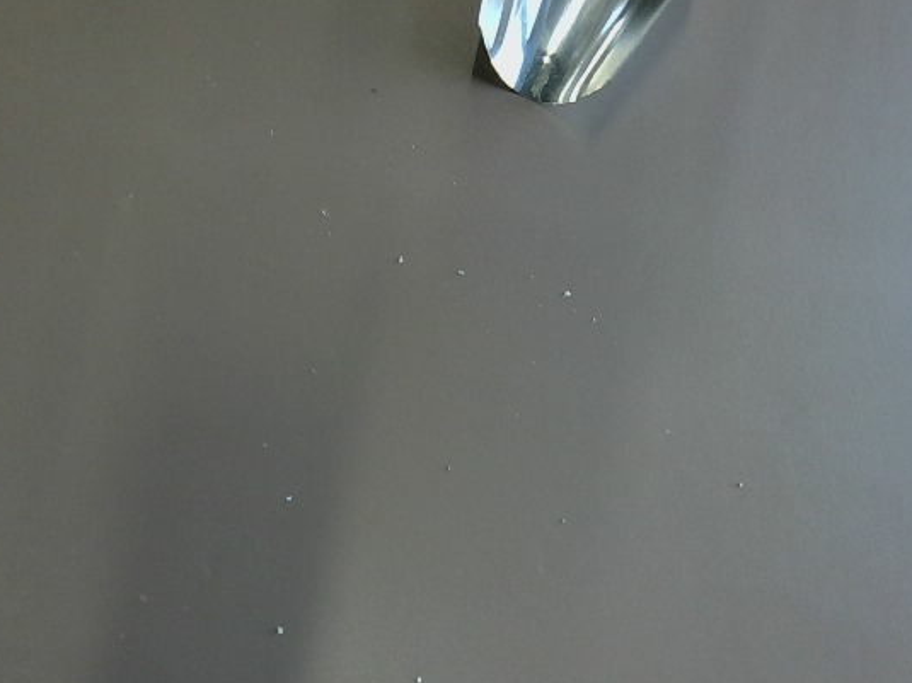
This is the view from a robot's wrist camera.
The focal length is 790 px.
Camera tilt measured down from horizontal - 86°
